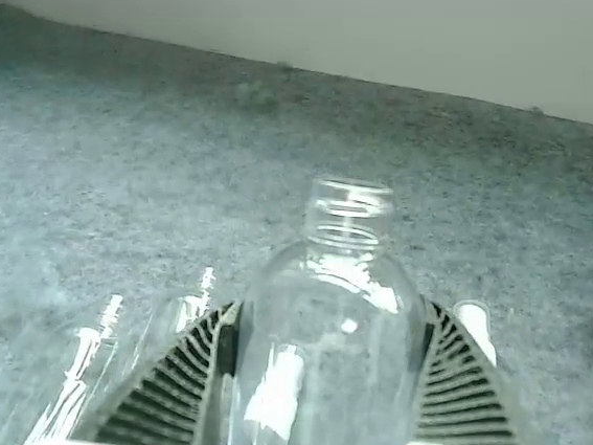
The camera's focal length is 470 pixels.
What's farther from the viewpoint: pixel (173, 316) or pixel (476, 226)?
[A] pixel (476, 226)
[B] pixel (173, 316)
A
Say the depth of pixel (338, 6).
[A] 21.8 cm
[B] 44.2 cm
B
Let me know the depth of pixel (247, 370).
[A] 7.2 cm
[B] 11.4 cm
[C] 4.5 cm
B
